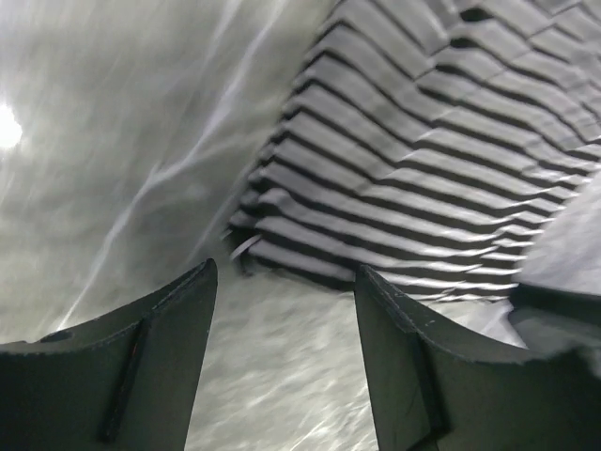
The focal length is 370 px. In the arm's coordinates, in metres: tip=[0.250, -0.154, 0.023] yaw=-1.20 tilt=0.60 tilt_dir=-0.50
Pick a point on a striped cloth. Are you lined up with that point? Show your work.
Striped cloth: pixel (437, 133)
Spot straight below the gripper: (268, 250)
Gap right in the picture ≈ 0.086 m
Gap up in the picture ≈ 0.044 m
Picture right, in the arm's axes = (cos(yaw), sin(yaw)) = (cos(-1.20), sin(-1.20)) = (0.362, -0.932)
Picture up, in the arm's axes = (-sin(yaw), cos(yaw)) = (0.932, 0.362)
Move = gap right × picture right + gap up × picture up = 0.086 × (0.362, -0.932) + 0.044 × (0.932, 0.362) = (0.072, -0.064) m
Target = tip + move = (0.250, -0.154) + (0.072, -0.064) = (0.322, -0.218) m
Length of the move = √(0.072² + (-0.064)²) = 0.096 m
Lined up (within 0.02 m)? 0.096 ≥ 0.02, so no
